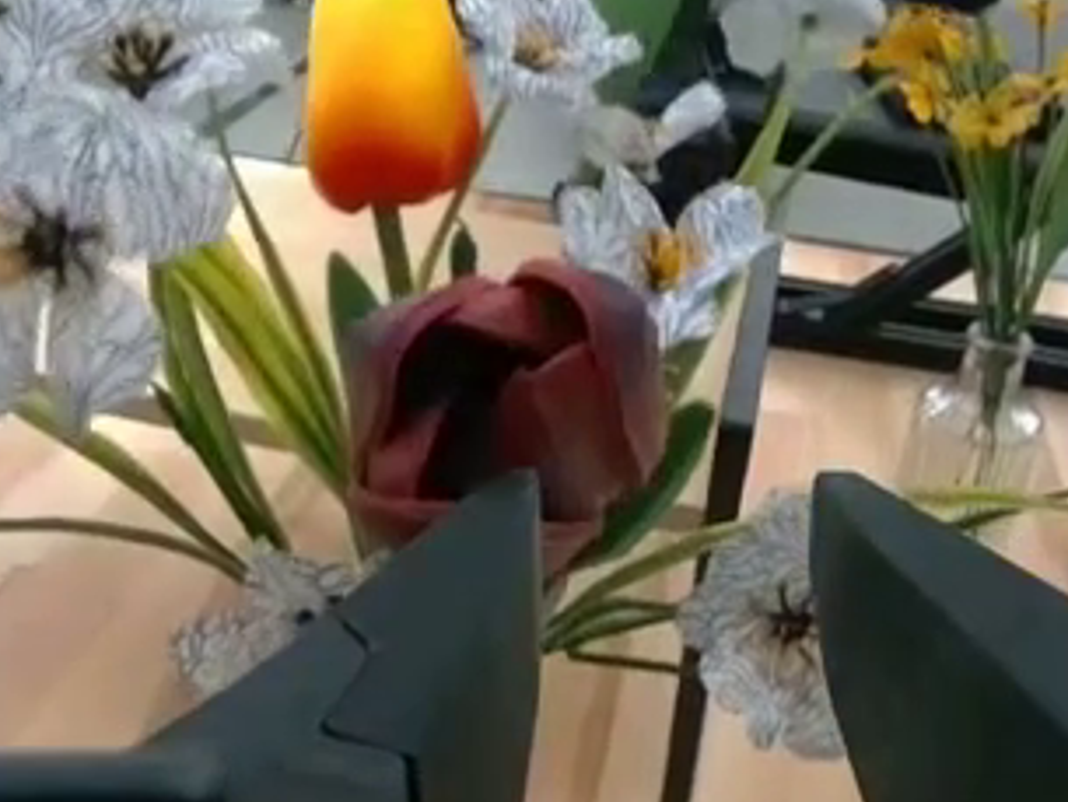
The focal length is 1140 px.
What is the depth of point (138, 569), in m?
0.52
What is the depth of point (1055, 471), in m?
0.67
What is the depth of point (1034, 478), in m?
0.66
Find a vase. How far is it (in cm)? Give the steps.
Pixel: (975, 429)
Endpoints: (914, 409), (1037, 437)
Size in pixels = sqrt((1037 - 914)^2 + (437 - 409)^2) = 126 px
Actual size: about 5.7 cm
Distance from the camera = focal length * actual size / size in pixels = 1140 * 5.7 / 126 = 51.6 cm
